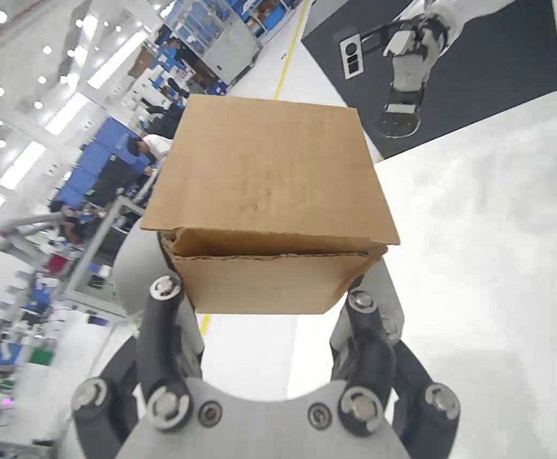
Input: Estimate the real-world distance between the carton at column 262, row 205 and the point at column 263, row 35. In centimetres, please. A rough figure will do.
Output: 810 cm.
Input: From where the camera sits, does the point at column 90, row 278 lie nearer than the carton at column 262, row 205?
Output: No.
Input: What depth does the camera see the point at column 263, row 35 at (centimetres)? A rough figure will do.
Output: 649 cm.
Input: Distance from the point at column 256, row 8 to the point at column 90, row 278 (centimetres)? A rough figure will do.
Output: 708 cm.
Input: Identify whichever of the point at column 379, row 97 and the point at column 73, row 266 lies farther from the camera.
Output: The point at column 73, row 266.
Input: Who is nearer to the camera, the point at column 41, row 339 or the point at column 256, row 8?
Output: The point at column 41, row 339.
